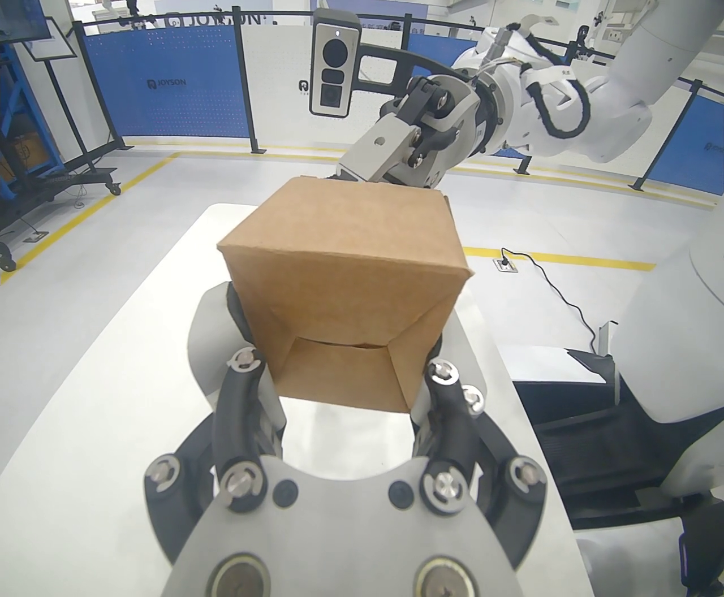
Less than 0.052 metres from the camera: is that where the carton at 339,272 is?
nope
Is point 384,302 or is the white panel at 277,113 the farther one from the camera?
the white panel at 277,113
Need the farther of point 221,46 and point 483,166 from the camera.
point 483,166
